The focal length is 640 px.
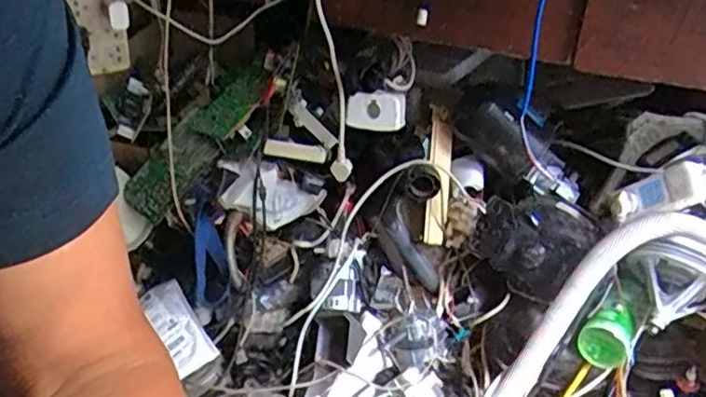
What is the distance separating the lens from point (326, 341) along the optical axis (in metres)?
1.00

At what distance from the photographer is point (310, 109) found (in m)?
1.00

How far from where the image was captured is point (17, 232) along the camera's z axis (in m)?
0.27

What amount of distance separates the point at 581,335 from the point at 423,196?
30.9 cm

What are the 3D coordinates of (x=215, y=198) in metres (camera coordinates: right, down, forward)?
(-0.213, 0.001, 0.985)

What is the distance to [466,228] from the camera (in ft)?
3.40

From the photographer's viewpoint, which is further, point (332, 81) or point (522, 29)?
point (332, 81)

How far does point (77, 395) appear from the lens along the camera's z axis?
299mm

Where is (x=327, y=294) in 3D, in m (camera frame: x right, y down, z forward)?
(-0.041, 0.153, 1.019)

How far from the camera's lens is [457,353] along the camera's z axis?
1057 millimetres

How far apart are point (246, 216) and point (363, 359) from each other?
0.30 m

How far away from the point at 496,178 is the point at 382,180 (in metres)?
0.19

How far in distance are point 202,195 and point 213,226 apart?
0.170 ft

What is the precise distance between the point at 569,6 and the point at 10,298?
78.1cm

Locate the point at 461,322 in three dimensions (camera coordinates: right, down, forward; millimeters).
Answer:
(181, 207, 1060)

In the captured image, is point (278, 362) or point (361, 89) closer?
point (361, 89)

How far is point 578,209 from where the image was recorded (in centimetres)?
101.4

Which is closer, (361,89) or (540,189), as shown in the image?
(361,89)

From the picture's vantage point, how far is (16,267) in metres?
0.27

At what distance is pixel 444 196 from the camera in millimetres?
1027

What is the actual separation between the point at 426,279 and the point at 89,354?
0.84m
